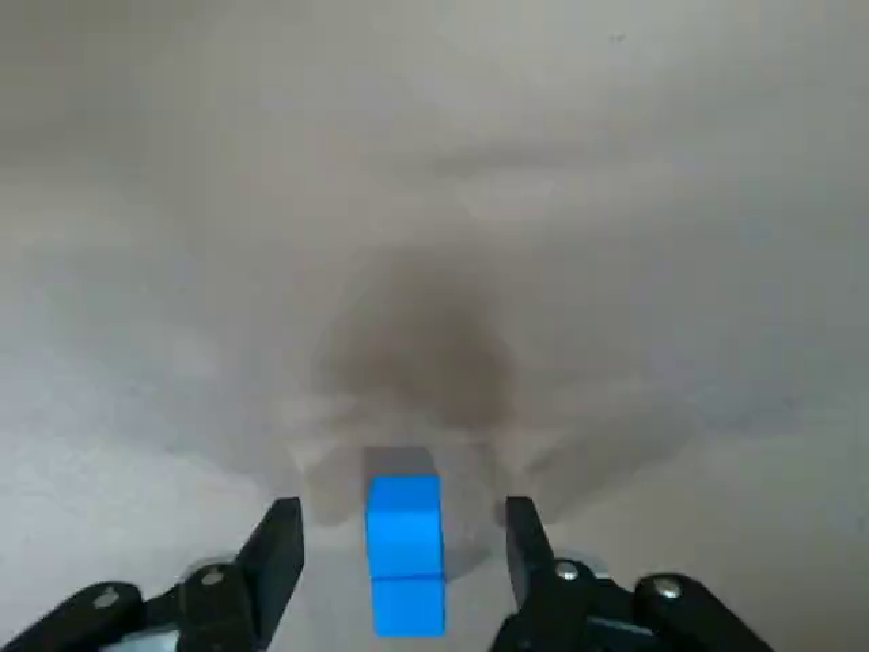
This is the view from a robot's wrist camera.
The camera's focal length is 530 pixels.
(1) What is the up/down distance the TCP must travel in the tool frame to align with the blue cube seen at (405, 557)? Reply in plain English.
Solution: I'd say 4 millimetres down.
